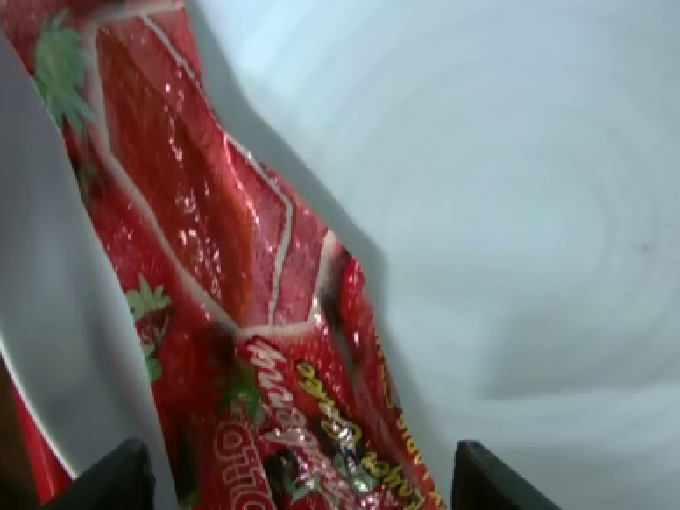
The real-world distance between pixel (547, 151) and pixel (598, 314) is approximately 33 mm.
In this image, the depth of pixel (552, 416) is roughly 117 mm.
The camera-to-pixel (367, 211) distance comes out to 109 mm.
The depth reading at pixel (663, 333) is 109 mm.
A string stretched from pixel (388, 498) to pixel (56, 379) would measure 66 mm.
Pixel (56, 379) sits 104 mm from the camera.
